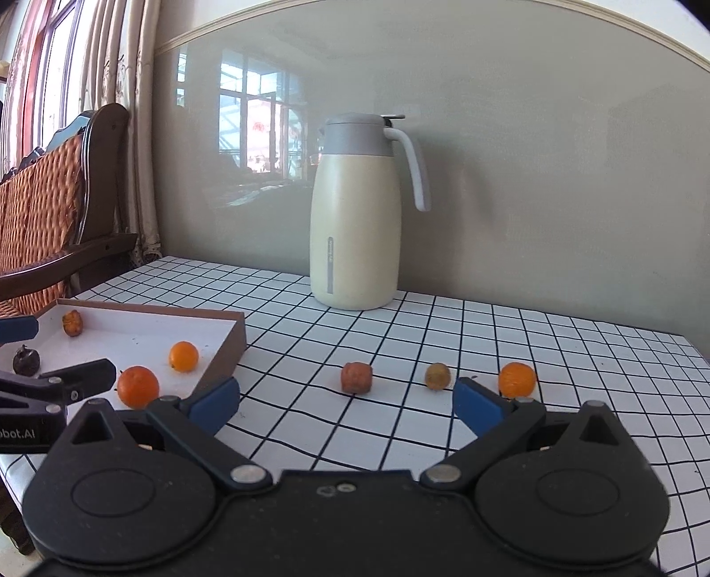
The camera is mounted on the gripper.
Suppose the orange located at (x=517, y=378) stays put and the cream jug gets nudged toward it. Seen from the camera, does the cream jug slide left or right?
right

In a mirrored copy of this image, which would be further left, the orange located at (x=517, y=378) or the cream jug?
the orange

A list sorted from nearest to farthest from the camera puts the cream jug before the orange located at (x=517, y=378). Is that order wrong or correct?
wrong

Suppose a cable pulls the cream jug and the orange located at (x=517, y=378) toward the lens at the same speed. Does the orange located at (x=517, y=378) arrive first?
yes

